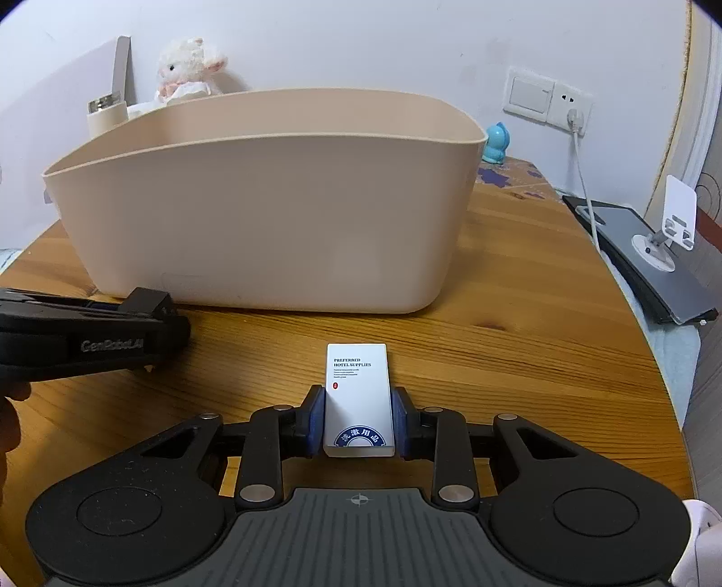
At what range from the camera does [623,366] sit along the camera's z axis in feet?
0.626

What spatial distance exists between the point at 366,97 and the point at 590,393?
1.001 ft

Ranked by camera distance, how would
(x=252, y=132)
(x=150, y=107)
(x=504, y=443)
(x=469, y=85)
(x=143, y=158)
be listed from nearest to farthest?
(x=504, y=443) → (x=143, y=158) → (x=252, y=132) → (x=150, y=107) → (x=469, y=85)

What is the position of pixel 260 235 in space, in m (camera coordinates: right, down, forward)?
(-0.049, -0.040, 0.158)

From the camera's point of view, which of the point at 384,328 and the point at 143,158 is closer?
the point at 143,158

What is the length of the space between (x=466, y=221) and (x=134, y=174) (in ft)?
0.964

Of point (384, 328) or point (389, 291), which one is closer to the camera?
point (389, 291)

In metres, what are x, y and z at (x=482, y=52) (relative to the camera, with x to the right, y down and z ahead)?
(0.210, -0.448, 0.410)

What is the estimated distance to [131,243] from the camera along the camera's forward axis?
6.38 inches

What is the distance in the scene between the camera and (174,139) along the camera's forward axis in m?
0.282

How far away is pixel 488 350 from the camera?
20.0cm

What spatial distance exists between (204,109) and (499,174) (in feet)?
1.335

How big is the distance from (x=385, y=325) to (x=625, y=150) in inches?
25.95

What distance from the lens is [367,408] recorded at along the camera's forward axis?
5.34 inches

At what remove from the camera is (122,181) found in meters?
0.130

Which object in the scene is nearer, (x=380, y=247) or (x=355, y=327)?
(x=380, y=247)

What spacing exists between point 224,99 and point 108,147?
12.4 cm

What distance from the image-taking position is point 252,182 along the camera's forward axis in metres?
0.135

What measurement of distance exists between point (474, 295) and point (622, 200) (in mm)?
605

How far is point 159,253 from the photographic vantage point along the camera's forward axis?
16.7cm

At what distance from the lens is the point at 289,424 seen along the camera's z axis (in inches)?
3.87

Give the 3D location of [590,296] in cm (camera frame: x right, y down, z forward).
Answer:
(20.5, -1.8, 24.7)

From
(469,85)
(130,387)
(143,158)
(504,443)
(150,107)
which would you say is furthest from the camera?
(469,85)
